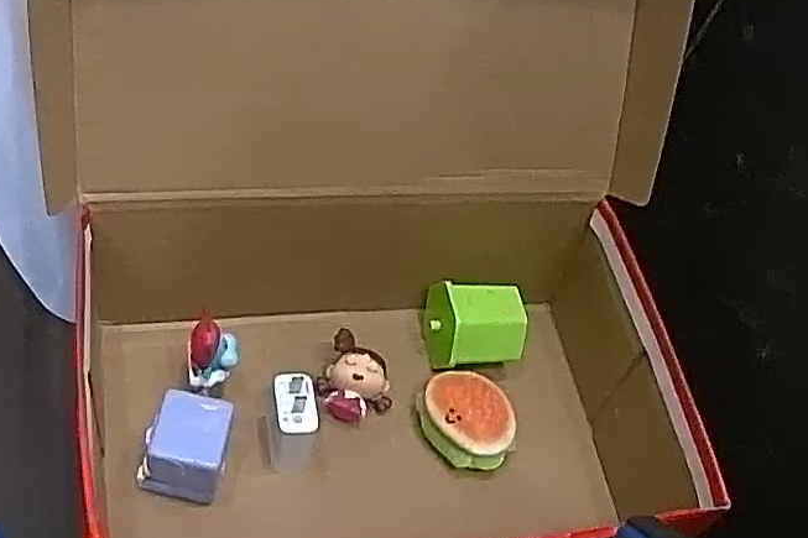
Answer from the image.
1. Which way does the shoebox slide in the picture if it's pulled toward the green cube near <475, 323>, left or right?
right
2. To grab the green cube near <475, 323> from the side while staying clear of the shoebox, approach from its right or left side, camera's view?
right
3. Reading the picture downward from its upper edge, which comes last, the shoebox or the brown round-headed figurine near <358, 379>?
the brown round-headed figurine
